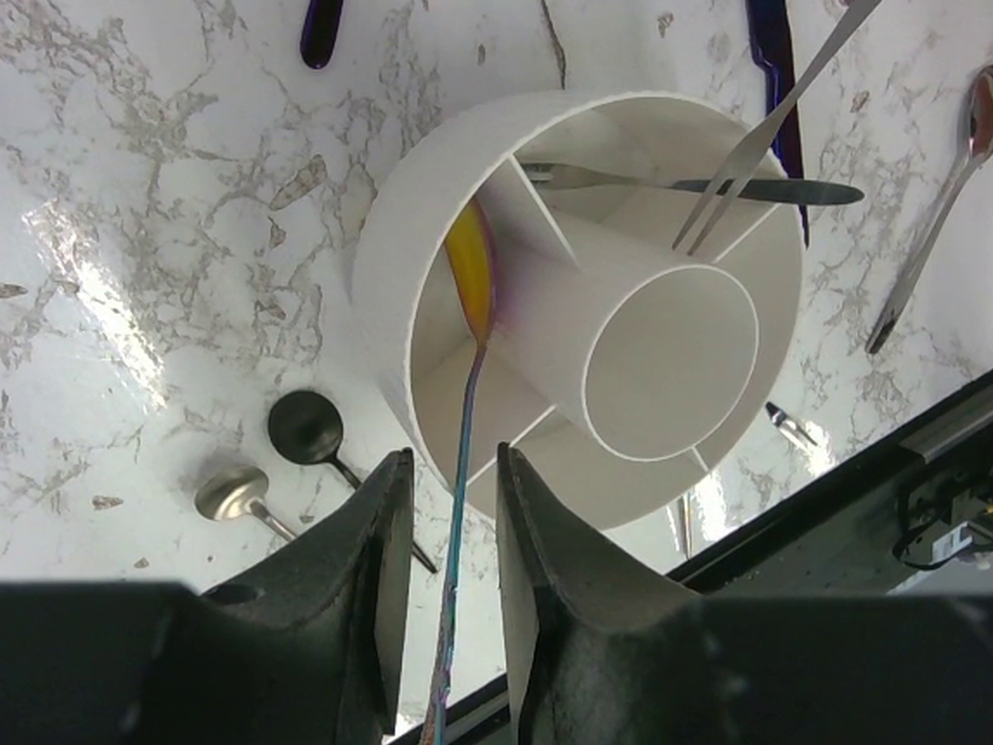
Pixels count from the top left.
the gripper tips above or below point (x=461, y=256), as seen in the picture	below
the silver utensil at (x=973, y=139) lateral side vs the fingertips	right
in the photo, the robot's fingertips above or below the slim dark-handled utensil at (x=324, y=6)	below
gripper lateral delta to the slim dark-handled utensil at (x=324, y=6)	left 0.04 m
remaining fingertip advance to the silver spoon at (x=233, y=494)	0.06 m
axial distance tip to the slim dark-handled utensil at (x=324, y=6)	0.17 m
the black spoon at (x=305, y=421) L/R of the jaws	left
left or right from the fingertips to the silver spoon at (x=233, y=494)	left
